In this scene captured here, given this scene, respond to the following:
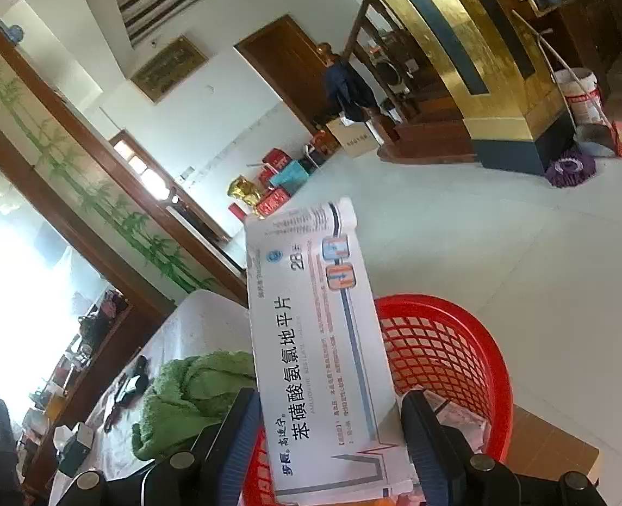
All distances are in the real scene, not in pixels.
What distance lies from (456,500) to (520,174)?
195.8 centimetres

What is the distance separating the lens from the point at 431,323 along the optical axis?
239 mm

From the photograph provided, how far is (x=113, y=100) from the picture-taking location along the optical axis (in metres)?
3.611

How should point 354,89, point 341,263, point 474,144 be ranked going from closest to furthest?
point 341,263 → point 474,144 → point 354,89

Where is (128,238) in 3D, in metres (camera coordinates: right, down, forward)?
(-0.649, -0.074, 1.069)

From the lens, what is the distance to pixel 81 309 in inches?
79.45

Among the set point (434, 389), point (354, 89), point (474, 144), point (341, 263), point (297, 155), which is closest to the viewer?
point (341, 263)

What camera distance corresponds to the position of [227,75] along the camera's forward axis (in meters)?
4.101

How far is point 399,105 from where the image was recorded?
2735 mm

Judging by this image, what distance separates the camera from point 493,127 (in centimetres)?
151.1

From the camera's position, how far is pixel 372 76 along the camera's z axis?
275.2cm

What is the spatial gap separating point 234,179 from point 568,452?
4.567 m

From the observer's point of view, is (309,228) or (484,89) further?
(484,89)

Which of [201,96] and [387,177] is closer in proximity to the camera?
[387,177]

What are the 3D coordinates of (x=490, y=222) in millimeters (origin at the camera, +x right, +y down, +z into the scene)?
(870, -176, 1466)

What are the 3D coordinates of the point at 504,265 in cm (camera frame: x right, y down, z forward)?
(80.1, 2.7, 122.2)

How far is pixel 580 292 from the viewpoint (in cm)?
87.8

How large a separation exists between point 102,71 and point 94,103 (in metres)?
0.687

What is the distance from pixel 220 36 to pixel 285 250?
5045mm

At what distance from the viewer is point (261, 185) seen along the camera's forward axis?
4.403 m

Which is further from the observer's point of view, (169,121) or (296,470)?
(169,121)

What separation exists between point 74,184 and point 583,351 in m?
1.764

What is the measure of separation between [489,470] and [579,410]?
38.38 inches
